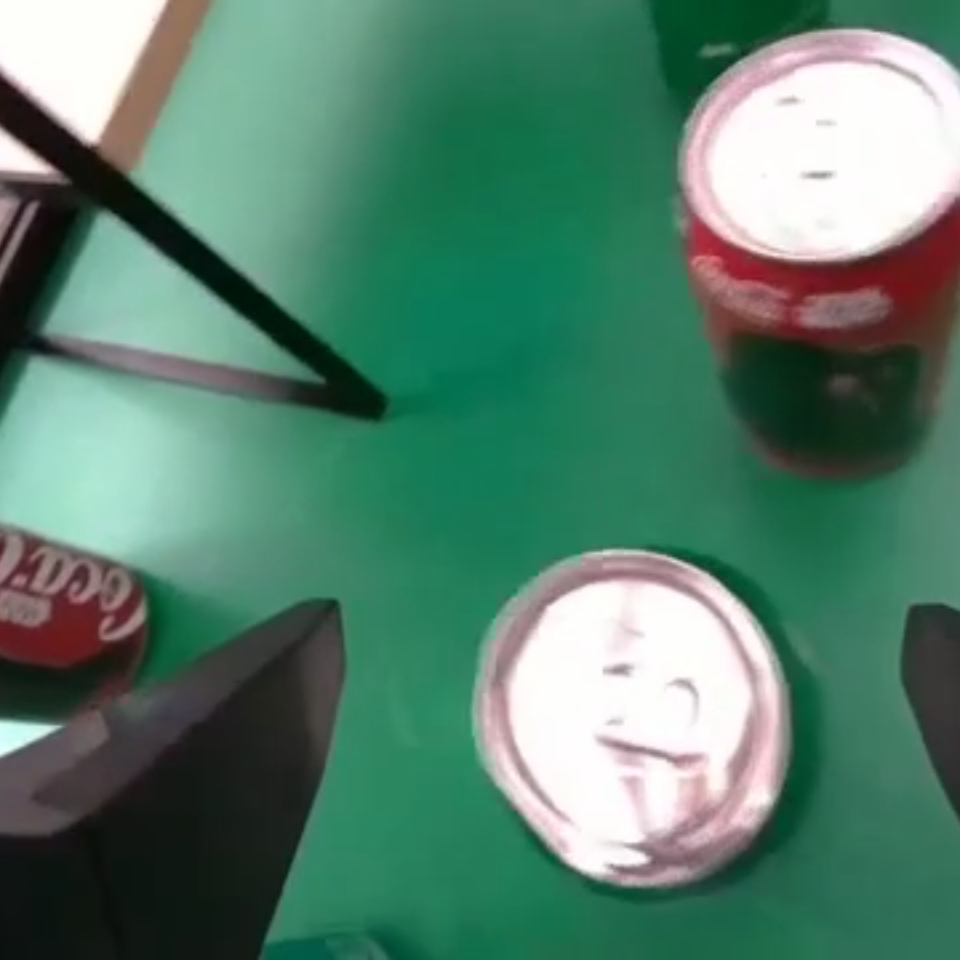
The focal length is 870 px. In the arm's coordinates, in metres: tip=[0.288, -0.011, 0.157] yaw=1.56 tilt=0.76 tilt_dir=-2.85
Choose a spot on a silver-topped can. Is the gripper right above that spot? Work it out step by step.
Silver-topped can: at (636, 708)
Spot straight below the gripper: (676, 685)
Error right in the picture: about -0.008 m
Error up in the picture: about -0.003 m
Picture right, in the arm's axes = (cos(yaw), sin(yaw)) = (cos(1.56), sin(1.56)) = (0.011, 1.000)
Picture up, in the arm's axes = (-sin(yaw), cos(yaw)) = (-1.000, 0.011)
Move = error right * picture right + error up * picture up = -0.008 * (0.011, 1.000) + (-0.003) * (-1.000, 0.011) = (0.003, -0.008) m
New position = tip + move = (0.288, -0.011) + (0.003, -0.008) = (0.291, -0.019) m
Distance to move = sqrt(0.003^2 + (-0.008)^2) = 0.009 m
Lined up (within 0.02 m)? 0.009 < 0.02, so yes
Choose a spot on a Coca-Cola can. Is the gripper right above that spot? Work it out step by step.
Coca-Cola can: at (833, 241)
Spot straight below the gripper: (676, 685)
Error right in the picture: about 0.035 m
Error up in the picture: about 0.080 m
Picture right, in the arm's axes = (cos(yaw), sin(yaw)) = (cos(1.56), sin(1.56)) = (0.011, 1.000)
Picture up, in the arm's axes = (-sin(yaw), cos(yaw)) = (-1.000, 0.011)
Move = error right * picture right + error up * picture up = 0.035 * (0.011, 1.000) + 0.080 * (-1.000, 0.011) = (-0.080, 0.036) m
New position = tip + move = (0.288, -0.011) + (-0.080, 0.036) = (0.208, 0.025) m
Distance to move = sqrt((-0.080)^2 + 0.036^2) = 0.088 m
Lined up (within 0.02 m)? 0.088 >= 0.02, so no
